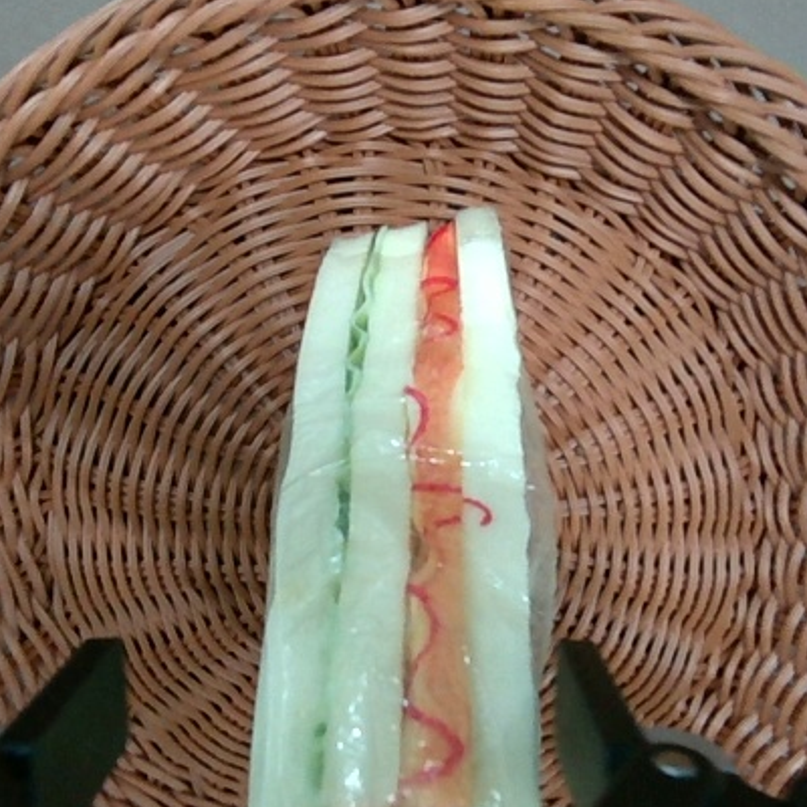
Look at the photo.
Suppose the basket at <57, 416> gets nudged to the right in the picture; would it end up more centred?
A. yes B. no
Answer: A.
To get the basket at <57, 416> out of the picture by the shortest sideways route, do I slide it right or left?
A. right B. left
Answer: B.
